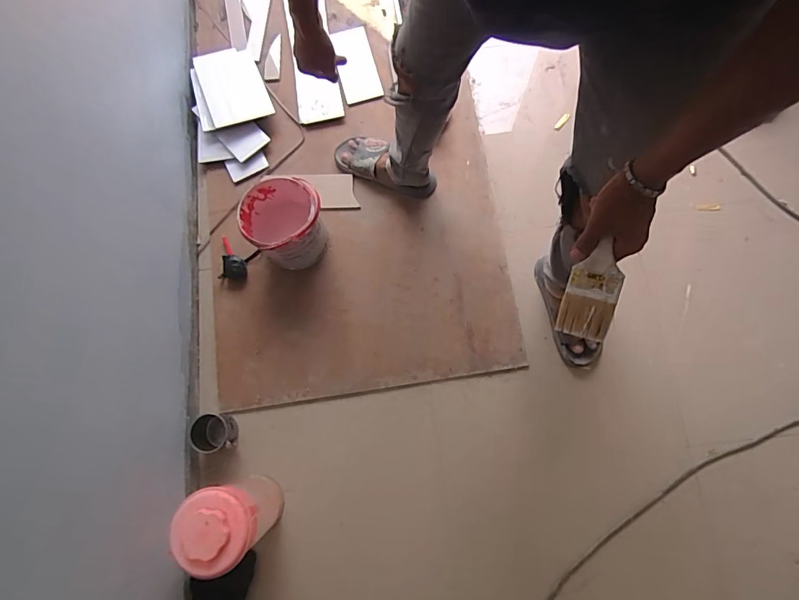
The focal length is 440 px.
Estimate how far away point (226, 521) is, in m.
0.851
